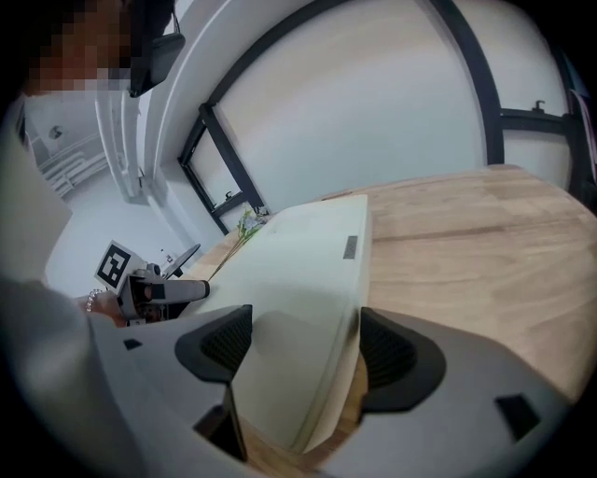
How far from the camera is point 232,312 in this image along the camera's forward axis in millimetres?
75

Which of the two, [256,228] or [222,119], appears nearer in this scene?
[256,228]

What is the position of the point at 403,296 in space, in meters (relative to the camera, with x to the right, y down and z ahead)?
(0.105, 0.059, 0.119)

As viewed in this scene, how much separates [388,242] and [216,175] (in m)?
1.574

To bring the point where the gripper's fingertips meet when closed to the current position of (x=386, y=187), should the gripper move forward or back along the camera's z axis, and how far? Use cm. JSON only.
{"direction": "forward", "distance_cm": 24.9}

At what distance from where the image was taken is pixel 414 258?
5.70 inches

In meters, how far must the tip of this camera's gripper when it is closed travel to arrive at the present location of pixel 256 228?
0.292

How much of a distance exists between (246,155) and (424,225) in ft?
3.952

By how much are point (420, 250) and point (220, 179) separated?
159.5cm

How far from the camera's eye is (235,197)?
1264 millimetres

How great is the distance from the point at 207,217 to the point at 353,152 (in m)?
1.762

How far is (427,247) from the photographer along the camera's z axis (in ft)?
0.476

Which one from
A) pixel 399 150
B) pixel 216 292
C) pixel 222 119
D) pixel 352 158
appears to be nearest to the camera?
pixel 216 292

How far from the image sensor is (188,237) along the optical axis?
6.140 feet

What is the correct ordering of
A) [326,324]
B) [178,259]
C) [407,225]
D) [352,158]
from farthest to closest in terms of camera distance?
[178,259] → [352,158] → [407,225] → [326,324]

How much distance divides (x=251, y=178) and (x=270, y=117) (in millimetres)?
520

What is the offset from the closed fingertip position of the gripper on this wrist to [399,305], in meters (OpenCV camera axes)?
(0.104, 0.013, 0.007)

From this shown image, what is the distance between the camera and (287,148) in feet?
2.737

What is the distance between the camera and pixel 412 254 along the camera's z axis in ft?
0.494

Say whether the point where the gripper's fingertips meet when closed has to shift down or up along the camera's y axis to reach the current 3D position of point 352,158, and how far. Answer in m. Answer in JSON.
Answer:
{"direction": "up", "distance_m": 0.503}

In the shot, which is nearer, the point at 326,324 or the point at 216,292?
the point at 326,324

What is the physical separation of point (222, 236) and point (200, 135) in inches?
48.46

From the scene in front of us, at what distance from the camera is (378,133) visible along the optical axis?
1.858 feet

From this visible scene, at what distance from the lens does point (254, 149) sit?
935 millimetres

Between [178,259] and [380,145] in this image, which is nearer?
[380,145]

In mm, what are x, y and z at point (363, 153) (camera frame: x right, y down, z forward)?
(344, -461, 664)

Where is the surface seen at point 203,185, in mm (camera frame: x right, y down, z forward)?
(-1160, -635, 1449)
